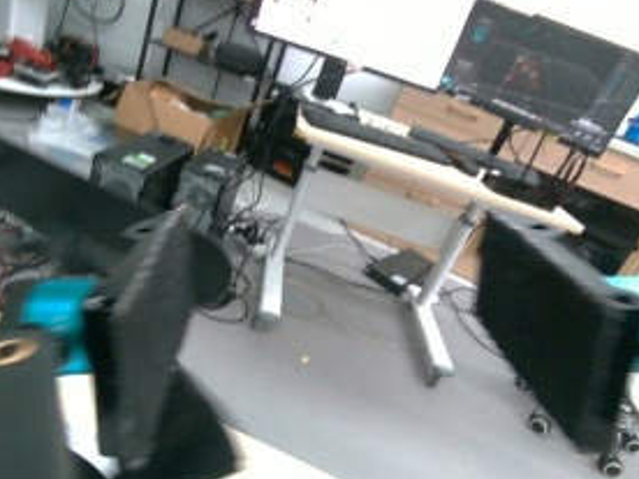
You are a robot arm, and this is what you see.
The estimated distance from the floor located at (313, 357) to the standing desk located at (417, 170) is 0.64 m.
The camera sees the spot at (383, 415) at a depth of 1.42 m.
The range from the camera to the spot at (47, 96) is 2.37 m.
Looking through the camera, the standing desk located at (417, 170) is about 1.27 m away.
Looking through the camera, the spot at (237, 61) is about 2.77 m away.
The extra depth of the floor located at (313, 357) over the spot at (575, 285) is 1.45 m.
